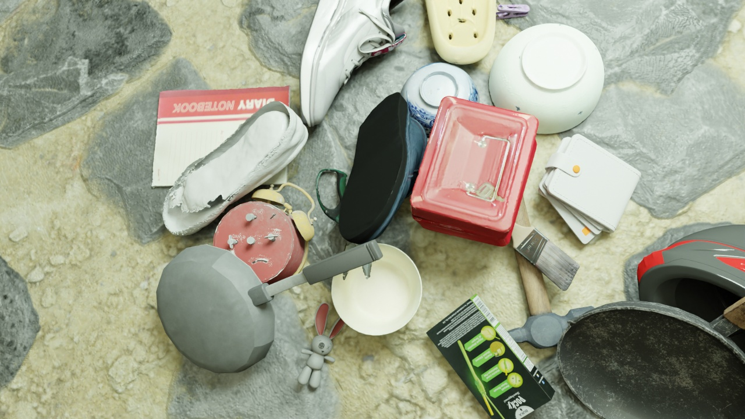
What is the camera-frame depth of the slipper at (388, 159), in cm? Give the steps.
Edges: (401, 95), (352, 243)
Actual size across the view ≈ 19.6 cm
Apparent size = sqrt((401 - 352)^2 + (243 - 95)^2) = 156 px
Focal length ≈ 530 px
Depth = focal length * actual size / apparent size = 530 * 19.6 / 156 = 66.6 cm
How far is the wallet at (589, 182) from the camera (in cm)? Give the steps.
Edges: (545, 165), (623, 213)
Actual size across the view ≈ 11.8 cm
Apparent size = sqrt((623 - 545)^2 + (213 - 165)^2) = 92 px
Depth = focal length * actual size / apparent size = 530 * 11.8 / 92 = 68.0 cm
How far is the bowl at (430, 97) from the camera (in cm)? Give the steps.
Edges: (410, 113), (469, 76)
Actual size across the view ≈ 9.8 cm
Apparent size = sqrt((469 - 410)^2 + (113 - 76)^2) = 70 px
Depth = focal length * actual size / apparent size = 530 * 9.8 / 70 = 74.2 cm
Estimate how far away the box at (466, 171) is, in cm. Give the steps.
Edges: (493, 106), (456, 236)
Actual size across the view ≈ 17.0 cm
Apparent size = sqrt((493 - 456)^2 + (236 - 106)^2) = 135 px
Depth = focal length * actual size / apparent size = 530 * 17.0 / 135 = 66.7 cm
